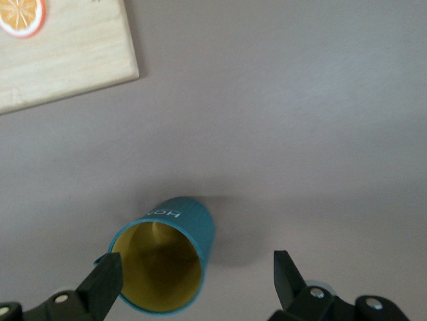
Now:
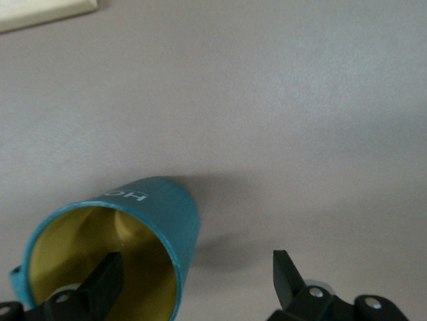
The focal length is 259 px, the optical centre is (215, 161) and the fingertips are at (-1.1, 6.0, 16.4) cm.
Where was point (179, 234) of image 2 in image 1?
[202, 238]
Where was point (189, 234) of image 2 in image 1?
[209, 237]
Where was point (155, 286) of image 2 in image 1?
[184, 275]
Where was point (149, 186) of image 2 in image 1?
[180, 206]
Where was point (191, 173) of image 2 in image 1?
[207, 193]
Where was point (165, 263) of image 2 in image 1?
[192, 259]
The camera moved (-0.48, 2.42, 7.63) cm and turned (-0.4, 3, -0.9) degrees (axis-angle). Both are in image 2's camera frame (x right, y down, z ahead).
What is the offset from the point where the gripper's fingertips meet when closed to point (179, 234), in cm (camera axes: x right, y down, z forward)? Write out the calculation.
Same point in image 1: (202, 238)
Lens distortion: small
With the camera's turn undone = (202, 238) rotated by (0.4, -3, 0.9) degrees = (187, 236)
Parallax in x = 187 - 179 = 8 px, too small to triangulate
Estimated depth ≈ 13.8 cm
Right of the camera = (x - centre x) * depth / focal length = (179 - 215) * 13.8 / 259 = -1.9 cm
Down from the camera = (y - centre y) * depth / focal length = (234 - 161) * 13.8 / 259 = 3.9 cm
Offset = (right, down, depth) - fingertips = (-1.9, 3.9, 13.8) - (-1.1, 6.0, 16.4) = (-0.8, -2.1, -2.6) cm
Between the fingers? no
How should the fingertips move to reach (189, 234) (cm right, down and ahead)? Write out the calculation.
Same point in image 1: (209, 237)
Lens distortion: small
With the camera's turn undone = (209, 237) rotated by (0.4, -3, 0.9) degrees = (194, 235)
Parallax in x = 194 - 189 = 5 px, too small to triangulate
Estimated depth ≈ 16.1 cm
Right of the camera = (x - centre x) * depth / focal length = (189 - 215) * 16.1 / 259 = -1.6 cm
Down from the camera = (y - centre y) * depth / focal length = (234 - 161) * 16.1 / 259 = 4.5 cm
Offset = (right, down, depth) - fingertips = (-1.6, 4.5, 16.1) - (-1.1, 6.0, 16.4) = (-0.5, -1.5, -0.3) cm
Between the fingers? maybe
